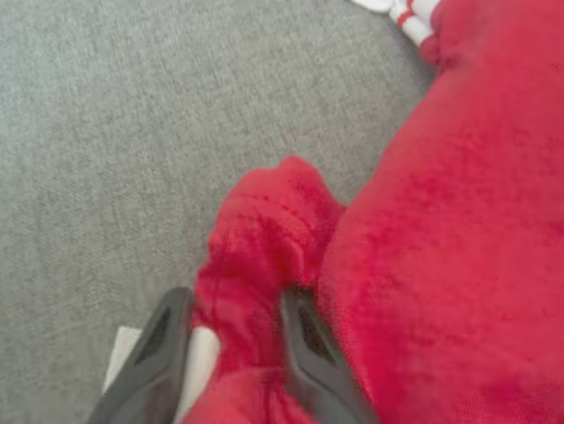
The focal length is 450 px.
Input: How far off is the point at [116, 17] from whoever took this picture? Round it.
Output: 0.17 metres.
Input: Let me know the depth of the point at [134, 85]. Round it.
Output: 0.15 metres.
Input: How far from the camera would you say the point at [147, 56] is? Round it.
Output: 0.15 metres.
